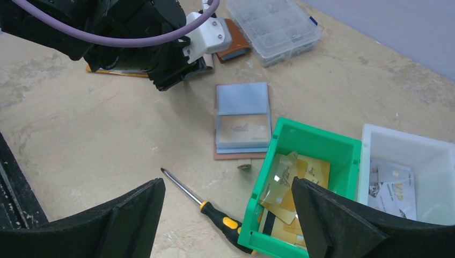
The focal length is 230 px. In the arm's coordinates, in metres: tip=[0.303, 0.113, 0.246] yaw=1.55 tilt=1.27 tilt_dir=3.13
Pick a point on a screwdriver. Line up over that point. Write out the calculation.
Screwdriver: at (229, 225)
Spot straight below the gripper: (238, 216)
Offset right in the picture ≈ -0.012 m
Offset up in the picture ≈ -0.015 m
Picture right, in the arm's axes = (cos(yaw), sin(yaw)) = (cos(1.55), sin(1.55)) = (0.021, 1.000)
Picture up, in the arm's axes = (-sin(yaw), cos(yaw)) = (-1.000, 0.021)
Move = offset right × picture right + offset up × picture up = -0.012 × (0.021, 1.000) + (-0.015) × (-1.000, 0.021) = (0.015, -0.012) m
Target = tip + move = (0.303, 0.113) + (0.015, -0.012) = (0.318, 0.101) m
Distance to move = √(0.015² + (-0.012)²) = 0.019 m
Lined up before the move (within 0.02 m)? 0.019 < 0.02, so yes
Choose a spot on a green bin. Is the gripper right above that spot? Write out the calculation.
Green bin: at (318, 143)
Spot straight below the gripper: (238, 216)
Offset right in the picture ≈ 0.122 m
Offset up in the picture ≈ 0.095 m
Picture right, in the arm's axes = (cos(yaw), sin(yaw)) = (cos(1.55), sin(1.55)) = (0.021, 1.000)
Picture up, in the arm's axes = (-sin(yaw), cos(yaw)) = (-1.000, 0.021)
Move = offset right × picture right + offset up × picture up = 0.122 × (0.021, 1.000) + 0.095 × (-1.000, 0.021) = (-0.092, 0.124) m
Target = tip + move = (0.303, 0.113) + (-0.092, 0.124) = (0.211, 0.237) m
Distance to move = √((-0.092)² + 0.124²) = 0.154 m
Lined up (within 0.02 m)? 0.154 ≥ 0.02, so no
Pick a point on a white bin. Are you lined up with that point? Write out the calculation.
White bin: at (425, 154)
Spot straight below the gripper: (238, 216)
Offset right in the picture ≈ 0.273 m
Offset up in the picture ≈ 0.074 m
Picture right, in the arm's axes = (cos(yaw), sin(yaw)) = (cos(1.55), sin(1.55)) = (0.021, 1.000)
Picture up, in the arm's axes = (-sin(yaw), cos(yaw)) = (-1.000, 0.021)
Move = offset right × picture right + offset up × picture up = 0.273 × (0.021, 1.000) + 0.074 × (-1.000, 0.021) = (-0.068, 0.275) m
Target = tip + move = (0.303, 0.113) + (-0.068, 0.275) = (0.235, 0.388) m
Distance to move = √((-0.068)² + 0.275²) = 0.283 m
Lined up (within 0.02 m)? 0.283 ≥ 0.02, so no
